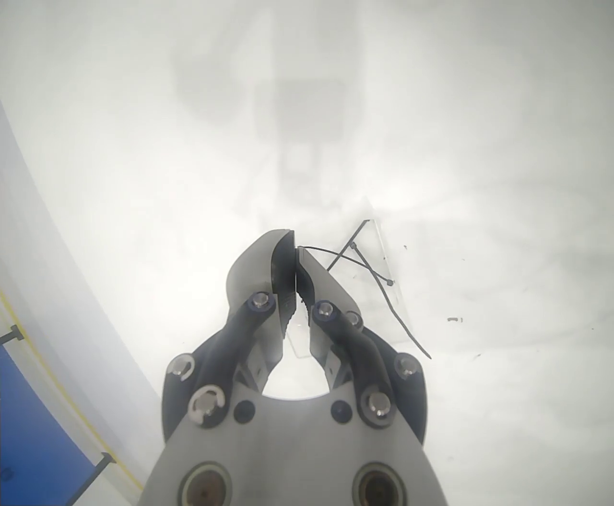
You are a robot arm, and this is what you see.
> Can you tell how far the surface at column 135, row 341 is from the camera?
0.294 meters.
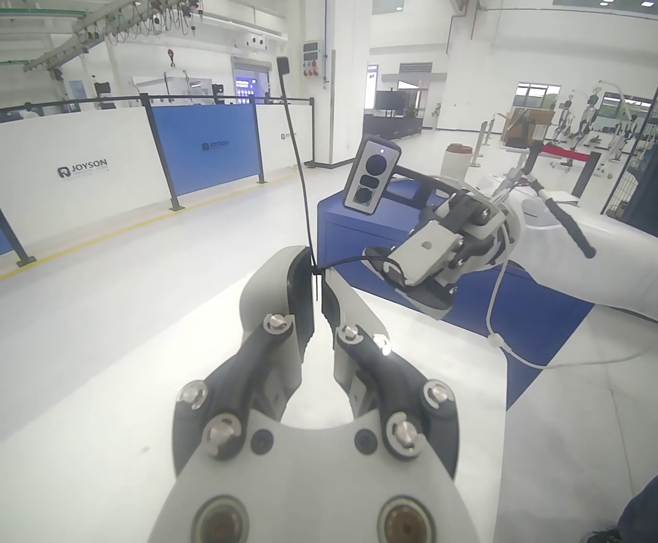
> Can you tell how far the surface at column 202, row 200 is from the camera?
3.193 meters.
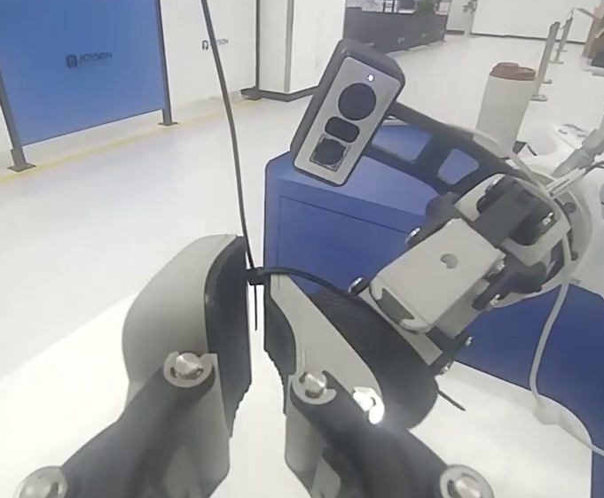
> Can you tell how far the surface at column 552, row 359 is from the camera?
0.554 meters.
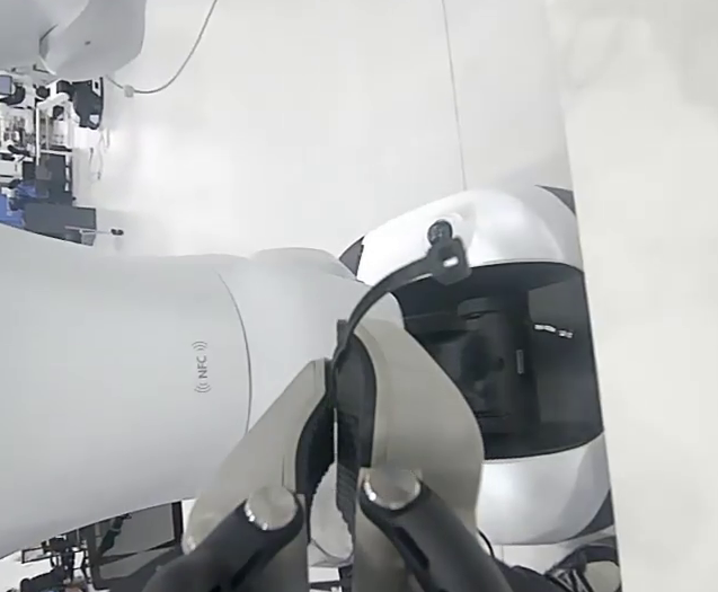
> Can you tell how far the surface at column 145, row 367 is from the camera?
0.353 meters.
